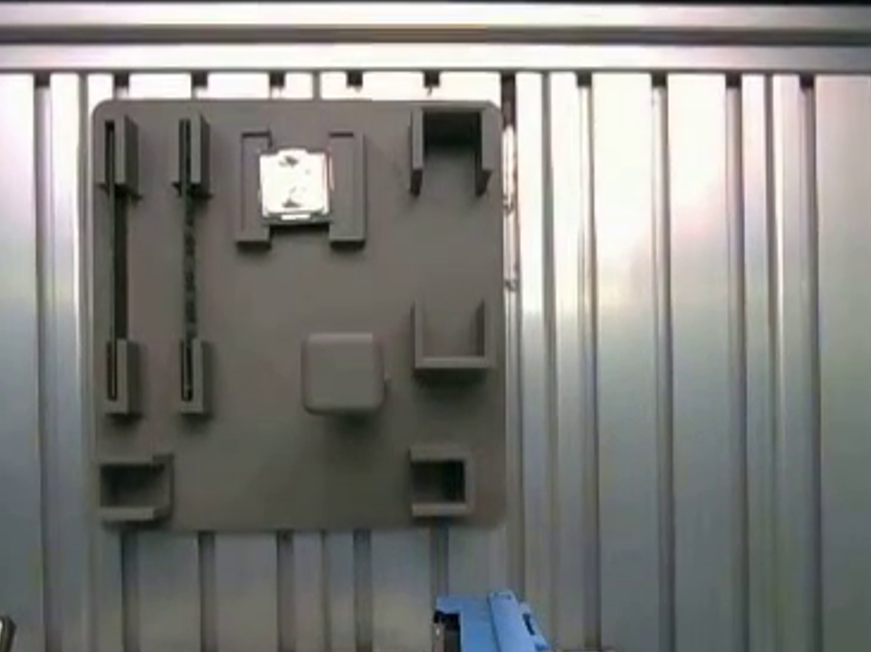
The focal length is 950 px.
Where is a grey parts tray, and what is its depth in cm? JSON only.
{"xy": [301, 314], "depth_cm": 47.7}
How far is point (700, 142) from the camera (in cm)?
49.8
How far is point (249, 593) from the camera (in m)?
0.485
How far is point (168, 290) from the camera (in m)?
0.472
